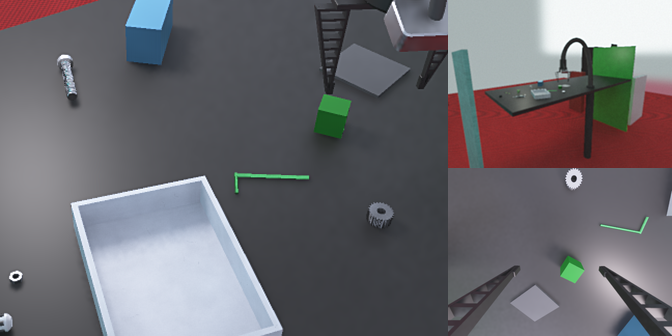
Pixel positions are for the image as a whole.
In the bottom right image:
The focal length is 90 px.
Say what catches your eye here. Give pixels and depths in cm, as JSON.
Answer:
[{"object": "gear", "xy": [576, 176], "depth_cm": 13.6}, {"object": "cube", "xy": [571, 269], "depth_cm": 16.4}, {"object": "tile", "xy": [534, 303], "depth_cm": 22.9}, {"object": "hex key", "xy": [627, 229], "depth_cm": 16.8}]

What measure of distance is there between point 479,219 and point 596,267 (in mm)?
243

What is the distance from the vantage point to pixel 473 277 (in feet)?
0.684

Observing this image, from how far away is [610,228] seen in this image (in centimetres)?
17.1

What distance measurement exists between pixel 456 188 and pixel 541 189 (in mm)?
138

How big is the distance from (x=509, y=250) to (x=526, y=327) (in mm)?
236

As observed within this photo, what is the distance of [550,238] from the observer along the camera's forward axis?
0.177 metres

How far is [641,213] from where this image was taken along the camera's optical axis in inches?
6.37

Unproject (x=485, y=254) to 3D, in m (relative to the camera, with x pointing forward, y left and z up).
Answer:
(0.189, 0.153, -0.005)

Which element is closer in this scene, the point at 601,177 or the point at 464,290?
the point at 601,177

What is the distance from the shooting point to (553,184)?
14.7 cm

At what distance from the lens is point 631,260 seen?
19.3 cm

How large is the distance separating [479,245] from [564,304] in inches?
9.12

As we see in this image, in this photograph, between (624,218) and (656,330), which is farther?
(624,218)

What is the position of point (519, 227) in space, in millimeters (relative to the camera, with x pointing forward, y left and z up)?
(170, 75, 46)

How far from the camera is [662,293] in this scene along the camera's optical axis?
0.223 m

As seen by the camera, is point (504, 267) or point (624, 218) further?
point (504, 267)

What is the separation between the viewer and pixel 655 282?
21.2cm
